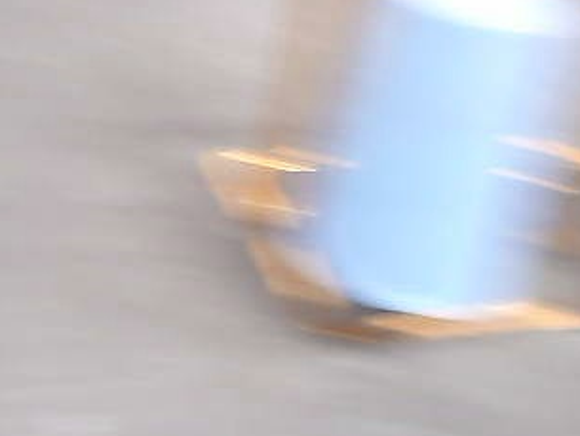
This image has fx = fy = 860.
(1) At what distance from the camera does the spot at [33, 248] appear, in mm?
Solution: ~377mm.
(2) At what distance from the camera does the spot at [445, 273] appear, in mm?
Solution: ~328mm.
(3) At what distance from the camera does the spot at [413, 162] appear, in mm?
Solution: ~316mm.
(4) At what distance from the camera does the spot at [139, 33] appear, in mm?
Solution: ~551mm.
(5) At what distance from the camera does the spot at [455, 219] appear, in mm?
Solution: ~320mm.
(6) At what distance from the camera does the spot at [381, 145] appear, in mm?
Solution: ~325mm.
